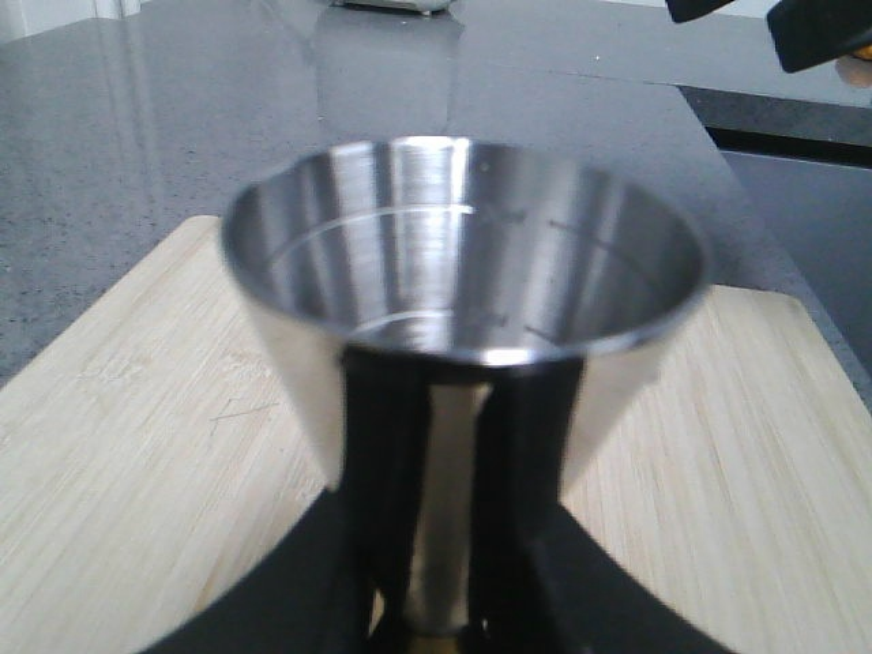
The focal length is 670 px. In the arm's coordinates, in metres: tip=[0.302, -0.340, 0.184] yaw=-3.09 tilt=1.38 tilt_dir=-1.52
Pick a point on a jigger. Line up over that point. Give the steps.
Jigger: pixel (465, 303)
Going straight down, the gripper lands at: (434, 490)
Offset right in the image ≈ 0.003 m
Offset up in the image ≈ -0.007 m (measured in the arm's xy plane; from this camera angle, the point appears above the landing spot)
Image right, in the arm's axes = (cos(yaw), sin(yaw)) = (cos(-3.09), sin(-3.09)) = (-0.999, -0.052)
Image up, in the arm's axes = (-sin(yaw), cos(yaw)) = (0.052, -0.999)
Move = offset right × image right + offset up × image up = 0.003 × (-0.999, -0.052) + (-0.007) × (0.052, -0.999) = (-0.003, 0.007) m
Target = tip + move = (0.302, -0.340) + (-0.003, 0.007) = (0.299, -0.333) m
Distance to move = √((-0.003)² + 0.007²) = 0.008 m
Already lined up (within 0.02 m)? 0.008 < 0.02, so yes
